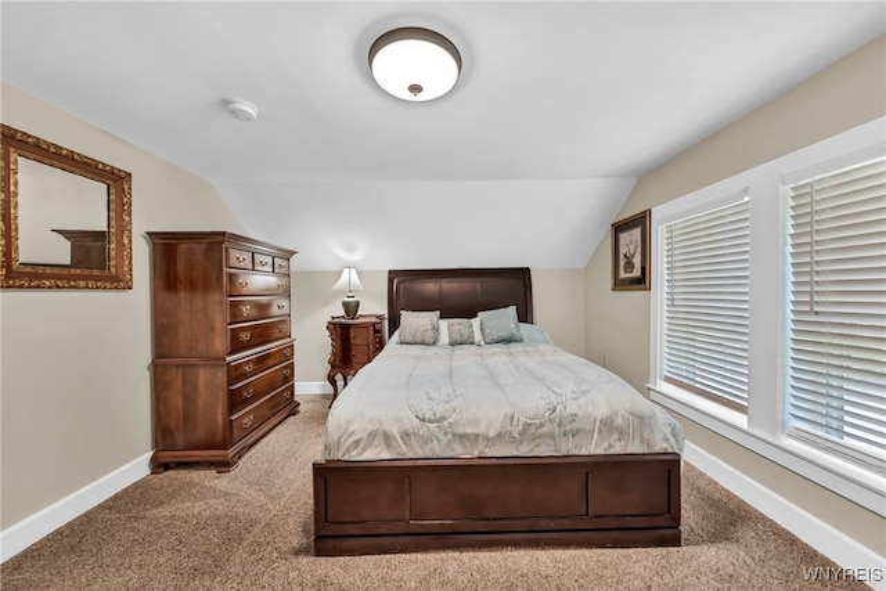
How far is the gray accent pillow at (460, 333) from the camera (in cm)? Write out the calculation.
Opposite edges: (447, 332), (474, 332)
True size ≈ 26.8 cm
Apparent size = 474 − 447 = 27 px
Focal length ≈ 350 px
Depth = focal length × true size ÷ apparent size = 350 × 26.8 ÷ 27 = 347.4 cm
